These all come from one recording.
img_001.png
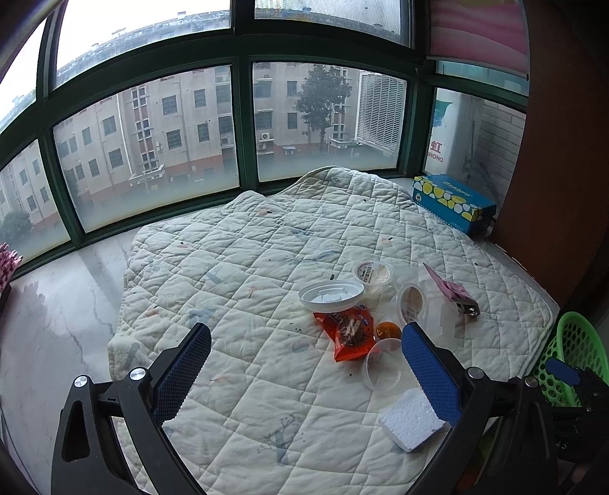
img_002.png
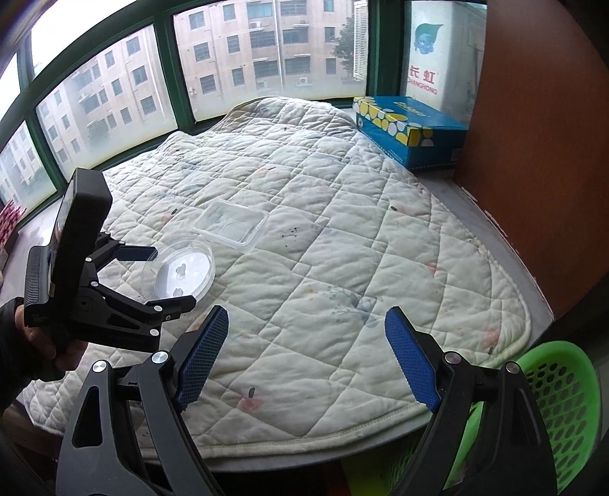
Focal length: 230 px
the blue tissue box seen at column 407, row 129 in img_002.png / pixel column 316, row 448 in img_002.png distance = 41 centimeters
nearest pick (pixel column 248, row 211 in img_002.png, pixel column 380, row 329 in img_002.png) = pixel column 380, row 329 in img_002.png
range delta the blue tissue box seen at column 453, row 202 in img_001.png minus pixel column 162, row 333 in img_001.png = 20 centimeters
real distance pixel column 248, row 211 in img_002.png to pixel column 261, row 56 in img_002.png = 52 centimeters
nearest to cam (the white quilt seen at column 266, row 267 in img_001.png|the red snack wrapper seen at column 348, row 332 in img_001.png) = the red snack wrapper
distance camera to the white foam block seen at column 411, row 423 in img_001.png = 18 centimeters
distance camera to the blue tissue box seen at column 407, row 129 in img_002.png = 31 centimeters
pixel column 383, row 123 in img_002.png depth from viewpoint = 37 centimeters
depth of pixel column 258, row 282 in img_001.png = 39 centimeters
